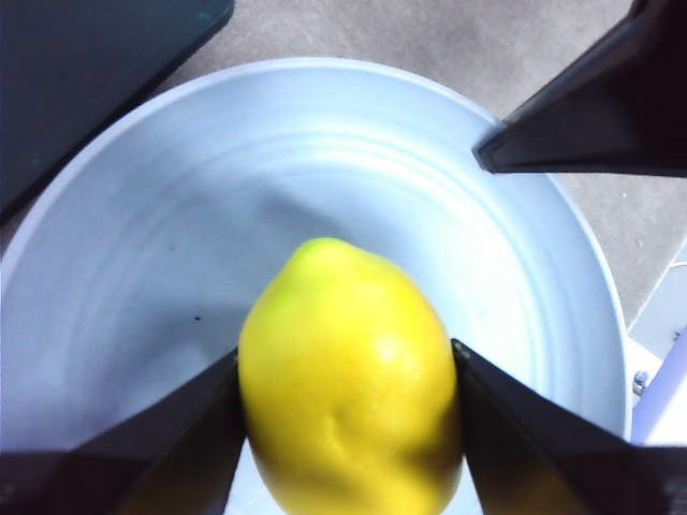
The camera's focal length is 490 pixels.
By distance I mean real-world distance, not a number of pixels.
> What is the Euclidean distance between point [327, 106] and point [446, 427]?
13.7 cm
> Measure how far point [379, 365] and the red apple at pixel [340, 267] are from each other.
This image doesn't seem to have a red apple in it.
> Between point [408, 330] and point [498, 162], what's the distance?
9.3 cm
